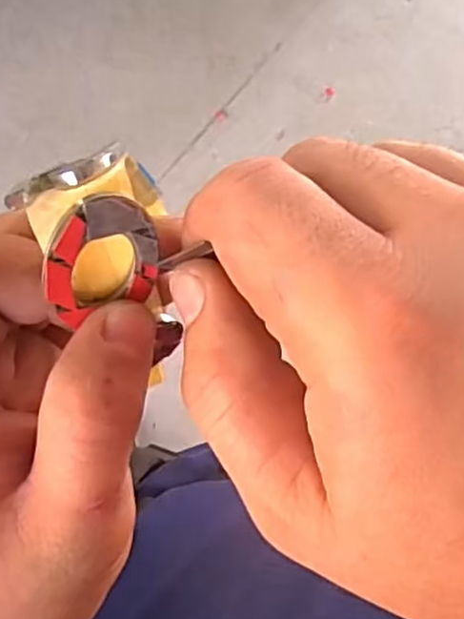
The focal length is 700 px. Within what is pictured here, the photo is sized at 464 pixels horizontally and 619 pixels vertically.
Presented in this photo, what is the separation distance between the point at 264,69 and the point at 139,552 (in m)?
1.371

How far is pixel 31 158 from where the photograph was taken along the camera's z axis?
140.6 centimetres

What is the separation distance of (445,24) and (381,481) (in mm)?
1615

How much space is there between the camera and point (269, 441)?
15.3 cm

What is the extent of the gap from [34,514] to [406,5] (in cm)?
160.9

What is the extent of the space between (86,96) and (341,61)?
55.5 cm

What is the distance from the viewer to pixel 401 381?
12.4 centimetres

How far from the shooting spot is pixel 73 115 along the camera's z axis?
144.0 cm

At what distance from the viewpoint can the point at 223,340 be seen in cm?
15.9

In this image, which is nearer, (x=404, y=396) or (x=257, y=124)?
(x=404, y=396)

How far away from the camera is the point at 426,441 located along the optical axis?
0.125 metres

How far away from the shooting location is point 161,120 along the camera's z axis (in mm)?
1462

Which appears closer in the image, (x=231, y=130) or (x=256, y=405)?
(x=256, y=405)

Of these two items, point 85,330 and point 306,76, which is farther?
point 306,76

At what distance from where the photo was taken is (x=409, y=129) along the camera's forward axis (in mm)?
1499

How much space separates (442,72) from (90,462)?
1.543 m

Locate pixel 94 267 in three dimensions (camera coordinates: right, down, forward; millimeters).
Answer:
(-35, -11, 177)

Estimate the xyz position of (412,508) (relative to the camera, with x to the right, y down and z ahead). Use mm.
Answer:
(33, 37, 129)

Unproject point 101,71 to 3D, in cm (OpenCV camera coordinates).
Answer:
(-27.8, -50.6, 147.2)

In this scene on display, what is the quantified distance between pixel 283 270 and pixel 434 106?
149.5 cm

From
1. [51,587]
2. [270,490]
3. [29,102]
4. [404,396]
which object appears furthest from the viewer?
[29,102]

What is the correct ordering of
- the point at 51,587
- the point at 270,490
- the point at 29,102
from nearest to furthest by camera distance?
the point at 270,490
the point at 51,587
the point at 29,102

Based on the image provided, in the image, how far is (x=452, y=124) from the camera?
1.497 meters
